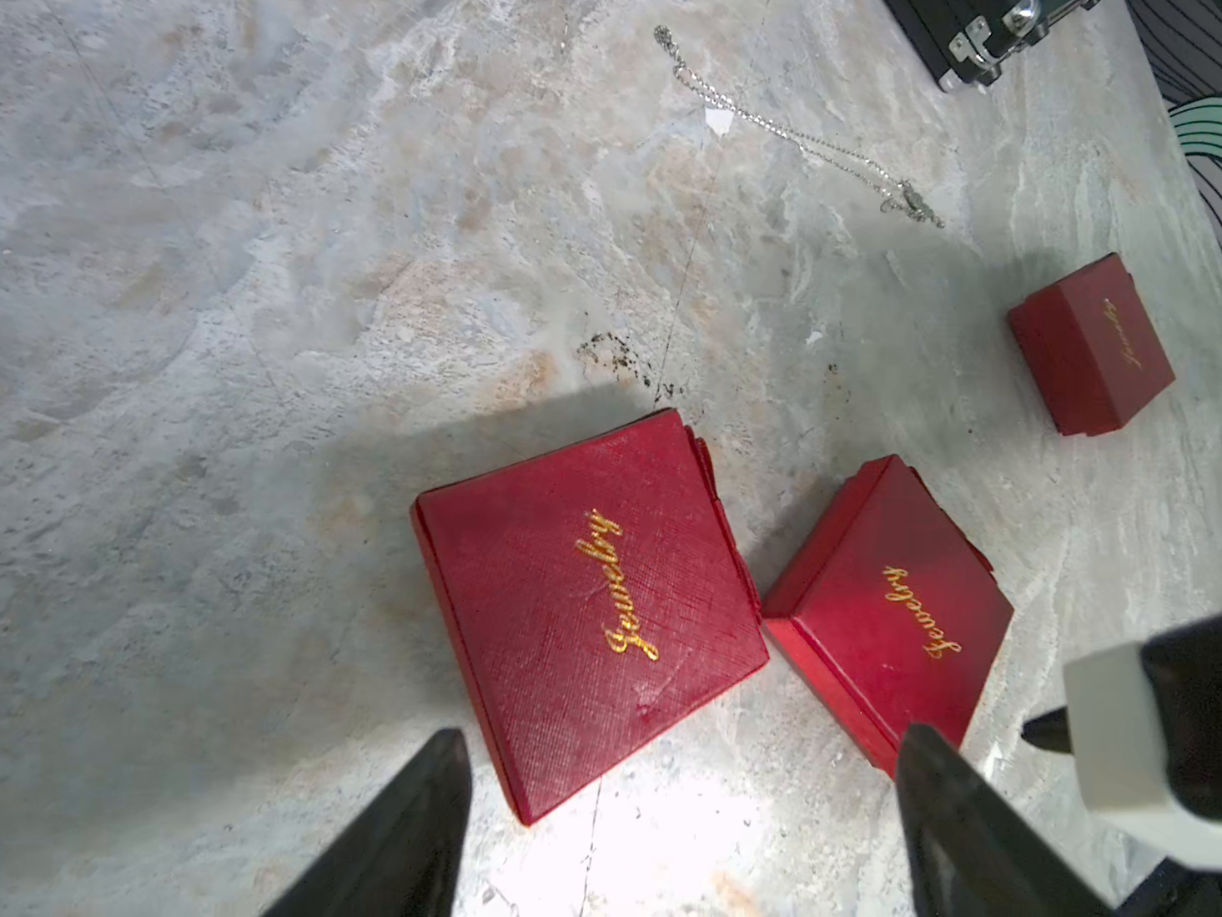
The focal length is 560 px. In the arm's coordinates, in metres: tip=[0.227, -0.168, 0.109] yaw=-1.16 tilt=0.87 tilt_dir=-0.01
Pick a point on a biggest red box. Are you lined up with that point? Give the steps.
Biggest red box: pixel (586, 609)
Going straight down, the gripper lands at: (573, 694)
Offset right in the image ≈ 0.002 m
Offset up in the image ≈ 0.021 m
Image right, in the arm's axes = (cos(yaw), sin(yaw)) = (cos(-1.16), sin(-1.16)) = (0.399, -0.917)
Image up, in the arm's axes = (-sin(yaw), cos(yaw)) = (0.917, 0.399)
Move = offset right × image right + offset up × image up = 0.002 × (0.399, -0.917) + 0.021 × (0.917, 0.399) = (0.020, 0.007) m
New position = tip + move = (0.227, -0.168) + (0.020, 0.007) = (0.247, -0.161) m
Length of the move = √(0.020² + 0.007²) = 0.021 m
Lined up (within 0.02 m)? 0.021 ≥ 0.02, so no
